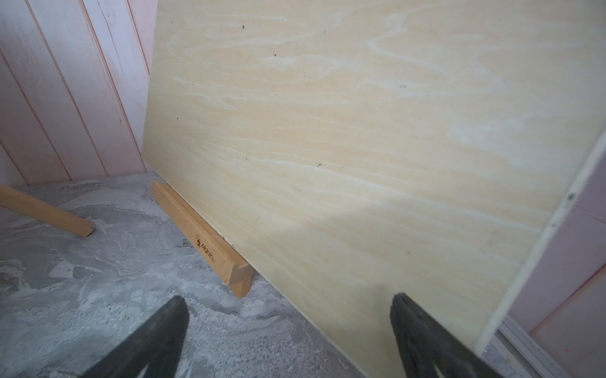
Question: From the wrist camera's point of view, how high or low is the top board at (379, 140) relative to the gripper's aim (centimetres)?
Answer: up by 5.8

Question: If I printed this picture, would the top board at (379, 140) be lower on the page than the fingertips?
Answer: no

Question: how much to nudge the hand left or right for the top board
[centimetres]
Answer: right by 4.6

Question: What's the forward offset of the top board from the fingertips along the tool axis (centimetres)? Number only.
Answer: 4.9

